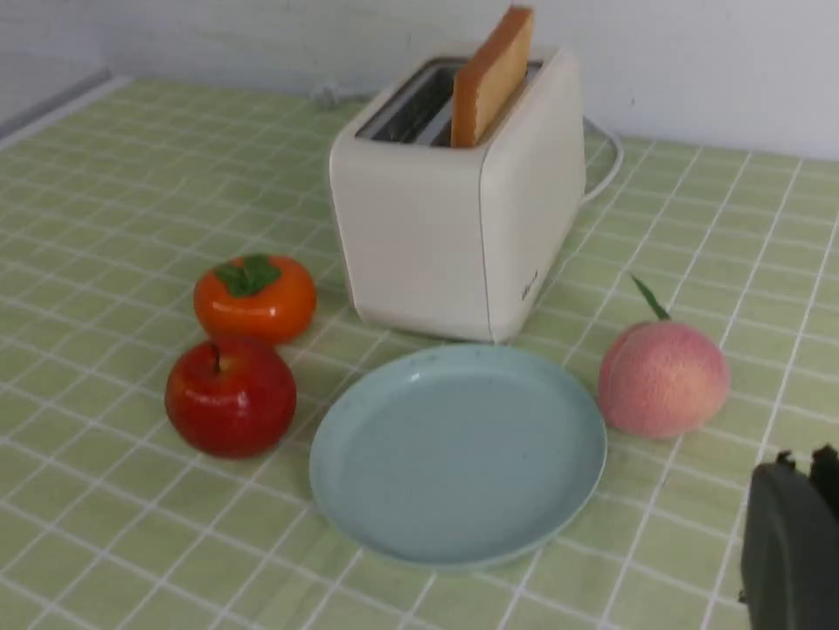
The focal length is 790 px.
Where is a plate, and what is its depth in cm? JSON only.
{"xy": [457, 454], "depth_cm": 52.2}
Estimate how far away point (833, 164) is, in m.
0.77
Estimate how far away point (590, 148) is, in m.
0.85
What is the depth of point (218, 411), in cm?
49.9
